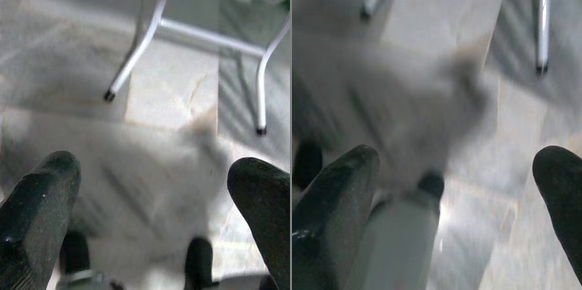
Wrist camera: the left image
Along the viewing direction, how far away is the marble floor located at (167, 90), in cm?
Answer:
roughly 75.3 cm
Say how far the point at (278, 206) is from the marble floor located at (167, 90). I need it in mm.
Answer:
roughly 704 mm
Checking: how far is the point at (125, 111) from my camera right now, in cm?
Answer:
roughly 70.5 cm
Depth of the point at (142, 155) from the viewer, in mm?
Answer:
roughly 686 mm
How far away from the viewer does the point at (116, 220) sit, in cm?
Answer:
roughly 63.4 cm
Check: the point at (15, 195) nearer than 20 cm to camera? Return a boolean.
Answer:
true
